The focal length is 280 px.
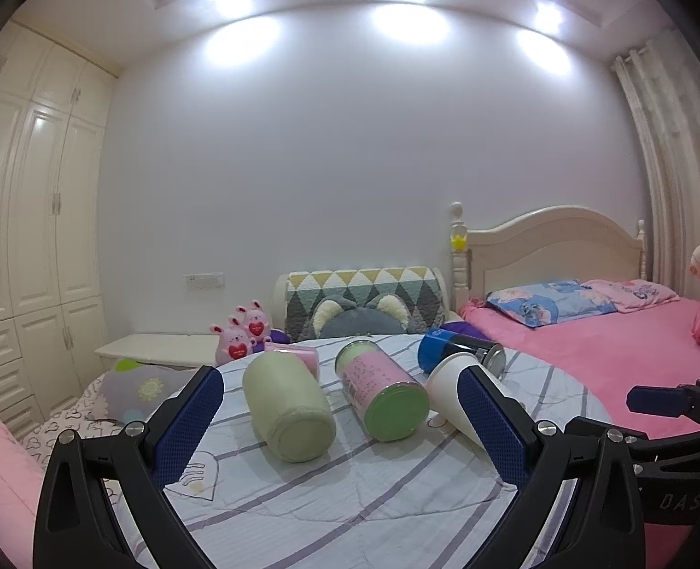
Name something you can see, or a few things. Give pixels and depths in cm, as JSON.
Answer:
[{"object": "pink-and-green jar", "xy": [384, 397], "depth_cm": 22.9}, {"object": "white cup", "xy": [446, 392], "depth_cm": 23.1}, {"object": "pale green cup", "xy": [288, 413], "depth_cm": 20.3}]

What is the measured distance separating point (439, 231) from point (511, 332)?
23.75 inches

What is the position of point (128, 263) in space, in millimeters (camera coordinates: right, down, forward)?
(-1369, -130, 1363)

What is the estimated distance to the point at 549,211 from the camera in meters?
1.236

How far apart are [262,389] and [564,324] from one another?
112.9 cm

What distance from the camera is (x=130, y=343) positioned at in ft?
3.977

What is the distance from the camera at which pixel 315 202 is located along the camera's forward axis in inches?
51.11

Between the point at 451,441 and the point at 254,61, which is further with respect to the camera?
the point at 254,61

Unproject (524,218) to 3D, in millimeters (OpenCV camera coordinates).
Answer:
(902, -338, 1241)

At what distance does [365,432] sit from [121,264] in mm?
1853

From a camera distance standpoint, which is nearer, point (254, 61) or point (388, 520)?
point (388, 520)

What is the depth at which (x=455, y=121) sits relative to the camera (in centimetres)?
122.5

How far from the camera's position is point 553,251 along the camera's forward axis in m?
1.267

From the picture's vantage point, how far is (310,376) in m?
0.268

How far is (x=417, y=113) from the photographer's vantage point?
1.225 metres

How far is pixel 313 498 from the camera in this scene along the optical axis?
16.4cm

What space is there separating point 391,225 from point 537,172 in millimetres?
932

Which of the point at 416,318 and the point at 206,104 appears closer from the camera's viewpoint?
the point at 416,318
